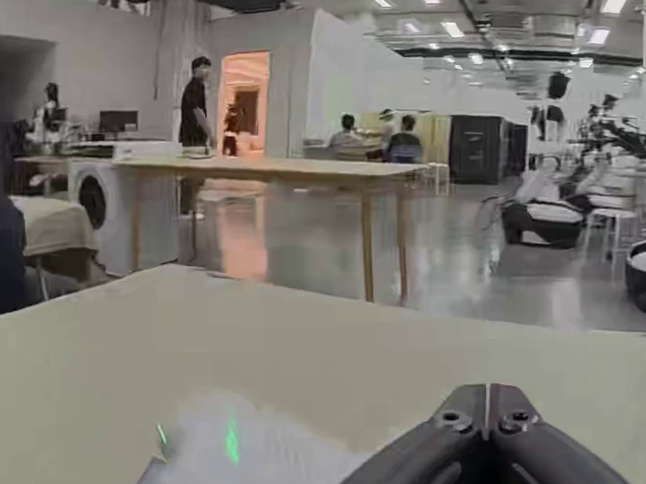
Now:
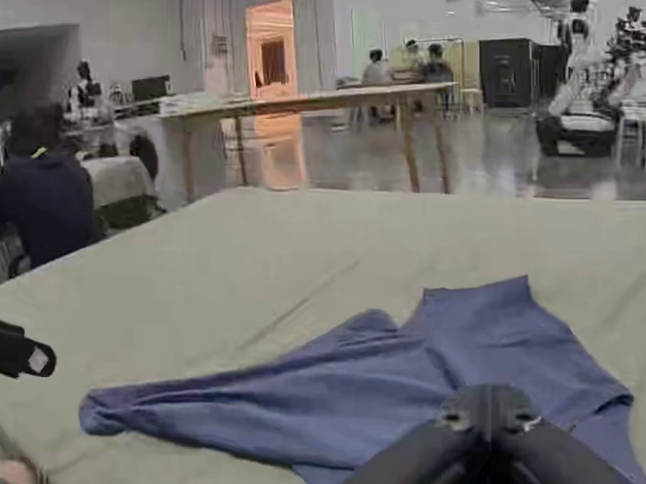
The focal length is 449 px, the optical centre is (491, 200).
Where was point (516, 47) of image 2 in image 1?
[488, 124]
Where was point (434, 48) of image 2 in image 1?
[407, 119]
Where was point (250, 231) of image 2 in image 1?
[175, 332]
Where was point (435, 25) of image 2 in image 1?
[410, 95]
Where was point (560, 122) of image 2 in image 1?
[527, 211]
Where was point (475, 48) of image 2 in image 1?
[446, 122]
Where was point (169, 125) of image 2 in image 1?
[122, 172]
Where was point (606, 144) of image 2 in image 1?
[573, 235]
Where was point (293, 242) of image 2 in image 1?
[220, 357]
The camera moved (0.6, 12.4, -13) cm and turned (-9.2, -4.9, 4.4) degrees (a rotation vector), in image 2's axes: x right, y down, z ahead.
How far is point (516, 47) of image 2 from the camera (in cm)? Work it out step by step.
Match in image 1: (488, 124)
Lens distortion: small
Corrected for the turn = (488, 124) rotated by (9.2, 4.9, -4.4) degrees = (518, 46)
Shift in x = 518 - 516 = 2 px, too small to triangulate
Estimated depth ≈ 802.0 cm
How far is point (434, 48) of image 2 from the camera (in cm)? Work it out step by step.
Match in image 1: (407, 119)
Lens distortion: small
Corrected for the turn = (407, 119) rotated by (9.2, 4.9, -4.4) degrees = (435, 49)
Shift in x = 435 - 434 = 1 px, too small to triangulate
Estimated depth ≈ 671.9 cm
